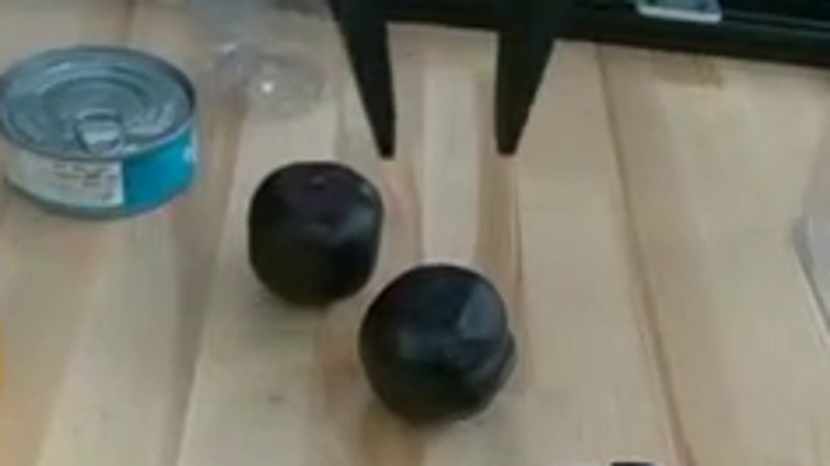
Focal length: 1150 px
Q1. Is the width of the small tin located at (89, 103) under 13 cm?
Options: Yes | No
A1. Yes

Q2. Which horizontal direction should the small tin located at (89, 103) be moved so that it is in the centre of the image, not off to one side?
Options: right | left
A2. right

